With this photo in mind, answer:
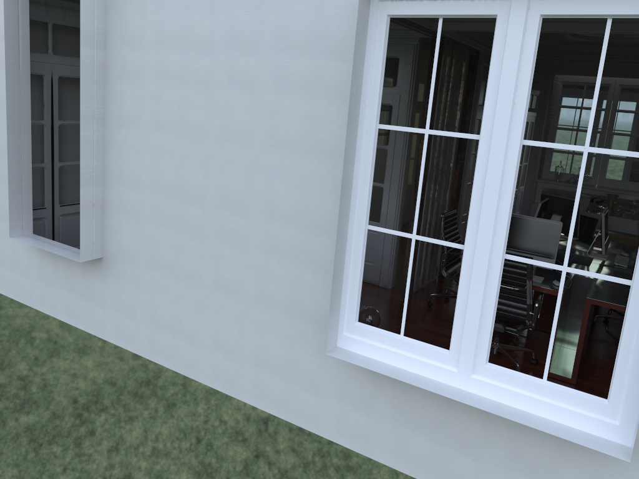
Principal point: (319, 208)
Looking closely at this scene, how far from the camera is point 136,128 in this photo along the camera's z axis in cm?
402

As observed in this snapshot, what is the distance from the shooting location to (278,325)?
3.56 meters

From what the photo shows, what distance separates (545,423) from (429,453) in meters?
0.79

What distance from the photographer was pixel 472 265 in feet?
8.89

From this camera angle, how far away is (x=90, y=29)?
396 cm

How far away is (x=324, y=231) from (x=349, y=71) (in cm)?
94

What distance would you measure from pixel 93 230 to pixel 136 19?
162 cm

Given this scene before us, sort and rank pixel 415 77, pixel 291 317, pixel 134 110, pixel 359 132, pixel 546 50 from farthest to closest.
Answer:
pixel 546 50, pixel 415 77, pixel 134 110, pixel 291 317, pixel 359 132

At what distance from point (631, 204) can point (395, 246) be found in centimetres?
344

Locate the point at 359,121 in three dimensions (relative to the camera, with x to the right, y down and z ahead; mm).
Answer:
(213, -459, 2924)

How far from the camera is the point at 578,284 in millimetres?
4888

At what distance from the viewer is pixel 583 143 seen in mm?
7780

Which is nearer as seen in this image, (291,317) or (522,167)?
(291,317)

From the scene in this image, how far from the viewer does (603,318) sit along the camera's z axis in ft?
19.6

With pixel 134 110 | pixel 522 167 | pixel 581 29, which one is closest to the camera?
pixel 134 110

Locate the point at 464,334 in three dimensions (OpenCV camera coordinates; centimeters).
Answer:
(73, 63, 277)

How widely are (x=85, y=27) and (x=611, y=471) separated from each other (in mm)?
4168

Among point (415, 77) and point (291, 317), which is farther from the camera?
point (415, 77)

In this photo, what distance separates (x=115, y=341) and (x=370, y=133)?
2.86m

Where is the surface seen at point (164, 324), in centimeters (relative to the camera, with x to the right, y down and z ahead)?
(-116, 87, 412)

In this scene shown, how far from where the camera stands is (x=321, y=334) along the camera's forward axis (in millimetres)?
3390

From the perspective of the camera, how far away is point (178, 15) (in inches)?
145

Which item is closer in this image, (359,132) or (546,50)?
(359,132)
